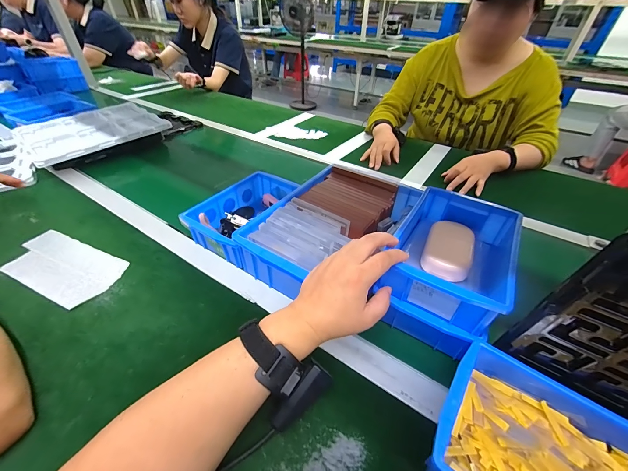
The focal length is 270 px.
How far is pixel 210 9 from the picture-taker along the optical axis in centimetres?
131.3

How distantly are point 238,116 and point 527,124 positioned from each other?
0.956m

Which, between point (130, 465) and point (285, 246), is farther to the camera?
point (285, 246)

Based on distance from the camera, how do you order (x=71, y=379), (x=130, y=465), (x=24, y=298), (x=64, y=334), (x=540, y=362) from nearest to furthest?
(x=130, y=465) → (x=540, y=362) → (x=71, y=379) → (x=64, y=334) → (x=24, y=298)

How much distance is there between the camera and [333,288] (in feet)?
0.879

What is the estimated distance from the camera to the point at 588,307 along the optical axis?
0.196m

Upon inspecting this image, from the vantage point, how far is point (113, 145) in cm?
70.6

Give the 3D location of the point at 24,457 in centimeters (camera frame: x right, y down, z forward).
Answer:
(-27.5, 21.1, 25.8)

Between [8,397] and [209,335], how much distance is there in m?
0.185

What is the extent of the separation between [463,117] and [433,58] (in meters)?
0.206

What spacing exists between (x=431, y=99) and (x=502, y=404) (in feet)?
2.869

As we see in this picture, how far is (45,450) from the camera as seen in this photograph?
0.862 ft

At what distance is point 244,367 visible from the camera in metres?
0.240

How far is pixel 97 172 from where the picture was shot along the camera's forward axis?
2.480ft

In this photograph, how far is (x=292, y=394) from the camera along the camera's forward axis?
0.872 feet

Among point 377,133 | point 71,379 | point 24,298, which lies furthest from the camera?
point 377,133

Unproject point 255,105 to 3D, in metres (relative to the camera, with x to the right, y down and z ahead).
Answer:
(-0.244, -0.544, 1.135)

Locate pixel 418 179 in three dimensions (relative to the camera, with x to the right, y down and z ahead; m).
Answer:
(0.262, -0.139, 0.678)

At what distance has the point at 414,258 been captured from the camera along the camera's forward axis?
1.221 ft

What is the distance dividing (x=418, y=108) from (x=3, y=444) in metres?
1.101

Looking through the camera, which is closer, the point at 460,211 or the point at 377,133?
the point at 460,211

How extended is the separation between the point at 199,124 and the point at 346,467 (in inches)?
40.05

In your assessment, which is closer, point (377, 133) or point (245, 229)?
point (245, 229)
